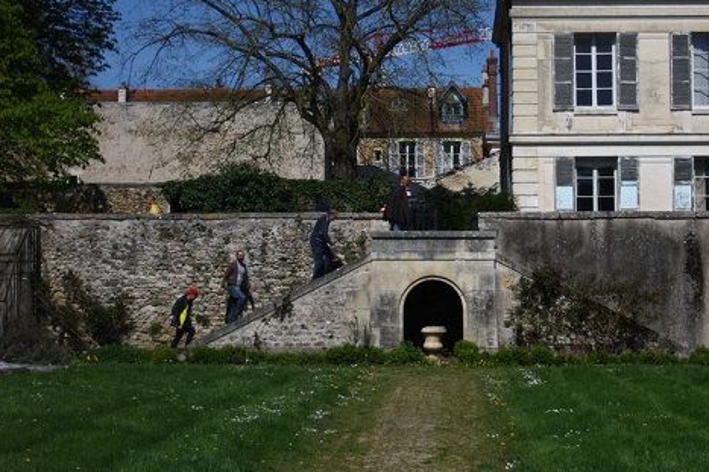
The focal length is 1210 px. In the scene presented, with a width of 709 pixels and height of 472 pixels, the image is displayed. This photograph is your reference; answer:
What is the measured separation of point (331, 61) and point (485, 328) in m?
10.9

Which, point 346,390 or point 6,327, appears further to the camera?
point 6,327

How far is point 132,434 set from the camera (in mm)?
10876

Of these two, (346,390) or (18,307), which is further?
(18,307)

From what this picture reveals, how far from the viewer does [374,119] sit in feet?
98.2

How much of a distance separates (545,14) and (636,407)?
15882mm

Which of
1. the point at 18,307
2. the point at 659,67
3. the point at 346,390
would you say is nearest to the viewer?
the point at 346,390

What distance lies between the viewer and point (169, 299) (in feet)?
79.4

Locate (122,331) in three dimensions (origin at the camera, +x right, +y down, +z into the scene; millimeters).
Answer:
(-4538, 1866, 24239)

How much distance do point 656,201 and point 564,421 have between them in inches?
633

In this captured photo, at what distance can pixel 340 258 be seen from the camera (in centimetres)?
2412

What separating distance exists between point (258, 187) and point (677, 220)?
918cm

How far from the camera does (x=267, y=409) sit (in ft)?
42.4

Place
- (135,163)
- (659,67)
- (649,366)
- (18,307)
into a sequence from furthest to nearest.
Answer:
1. (135,163)
2. (659,67)
3. (18,307)
4. (649,366)

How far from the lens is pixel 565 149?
27.2 meters

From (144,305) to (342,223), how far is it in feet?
13.7

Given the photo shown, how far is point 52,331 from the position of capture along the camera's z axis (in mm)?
23935

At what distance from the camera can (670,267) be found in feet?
72.8

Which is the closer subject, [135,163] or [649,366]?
[649,366]

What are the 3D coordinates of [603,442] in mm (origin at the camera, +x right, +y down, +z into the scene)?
(2188, 1816, 10607)

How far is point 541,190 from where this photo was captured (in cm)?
2730

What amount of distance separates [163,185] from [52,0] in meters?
5.96

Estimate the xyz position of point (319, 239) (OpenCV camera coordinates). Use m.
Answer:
(-0.65, 0.05, 22.89)
